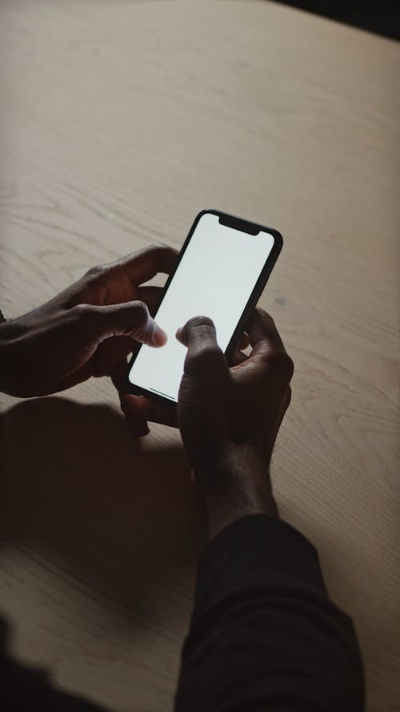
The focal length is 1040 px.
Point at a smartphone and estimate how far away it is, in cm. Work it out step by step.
Location: (206, 291)
Endpoints: (142, 394), (253, 223)
Size in pixels = sqrt((253 - 142)**2 + (394 - 223)**2) = 204 px
True size ~ 14.7 cm
Distance = focal length * true size / size in pixels = 1040 * 14.7 / 204 = 74.9 cm
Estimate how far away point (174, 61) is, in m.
1.00
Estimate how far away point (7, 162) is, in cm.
89.5
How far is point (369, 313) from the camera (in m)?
0.82
